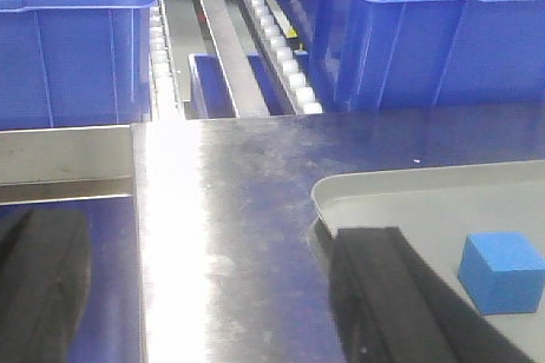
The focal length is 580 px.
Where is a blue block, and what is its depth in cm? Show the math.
Pixel: (505, 272)
Edges: (503, 232), (503, 314)
Size in pixels = 314 - 232 = 82 px
Actual size ≈ 5.0 cm
Distance from the camera = focal length * actual size / size in pixels = 580 * 5.0 / 82 = 35.4 cm
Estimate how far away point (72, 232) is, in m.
0.112
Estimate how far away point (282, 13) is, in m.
0.937
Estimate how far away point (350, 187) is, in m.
0.477
